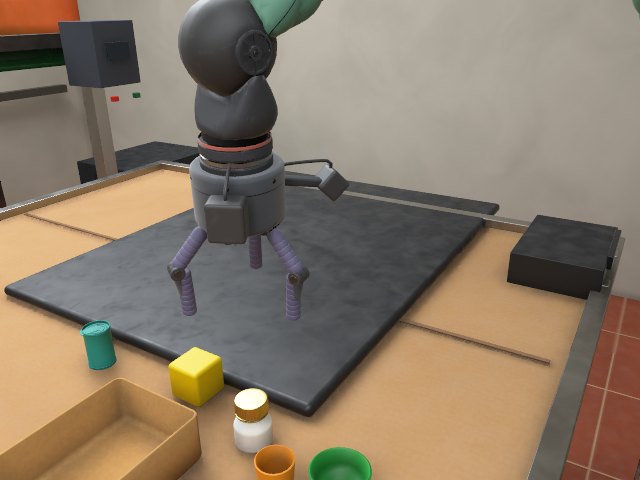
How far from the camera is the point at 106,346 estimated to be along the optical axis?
30.02 inches

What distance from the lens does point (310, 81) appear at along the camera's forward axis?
3.027 metres

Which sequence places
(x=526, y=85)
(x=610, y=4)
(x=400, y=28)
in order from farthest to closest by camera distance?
(x=400, y=28), (x=526, y=85), (x=610, y=4)

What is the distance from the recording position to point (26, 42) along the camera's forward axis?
1910mm

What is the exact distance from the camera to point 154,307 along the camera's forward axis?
0.888 m

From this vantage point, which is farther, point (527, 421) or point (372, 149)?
point (372, 149)

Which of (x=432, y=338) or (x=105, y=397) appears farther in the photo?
(x=432, y=338)

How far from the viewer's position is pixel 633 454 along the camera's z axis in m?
1.659

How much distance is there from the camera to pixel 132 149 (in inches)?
124.56

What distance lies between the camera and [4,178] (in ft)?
12.141

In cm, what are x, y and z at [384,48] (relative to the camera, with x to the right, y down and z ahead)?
(32.0, -95.0, 274.4)

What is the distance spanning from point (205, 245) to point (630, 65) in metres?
1.985

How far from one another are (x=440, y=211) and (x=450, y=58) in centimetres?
156.2

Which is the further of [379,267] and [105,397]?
[379,267]

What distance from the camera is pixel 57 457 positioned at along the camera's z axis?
0.601 m

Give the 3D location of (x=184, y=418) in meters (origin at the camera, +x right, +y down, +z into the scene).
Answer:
(-0.149, 0.197, 0.610)

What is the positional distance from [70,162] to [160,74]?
3.539 feet

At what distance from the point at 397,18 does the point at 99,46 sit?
1414 millimetres

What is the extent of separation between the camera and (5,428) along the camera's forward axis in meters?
0.663

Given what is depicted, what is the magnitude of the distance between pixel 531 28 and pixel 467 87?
1.196 ft

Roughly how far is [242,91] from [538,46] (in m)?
2.312

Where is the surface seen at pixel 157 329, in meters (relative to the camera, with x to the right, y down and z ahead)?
(-0.243, 0.134, 0.826)

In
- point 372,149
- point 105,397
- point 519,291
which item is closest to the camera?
point 105,397
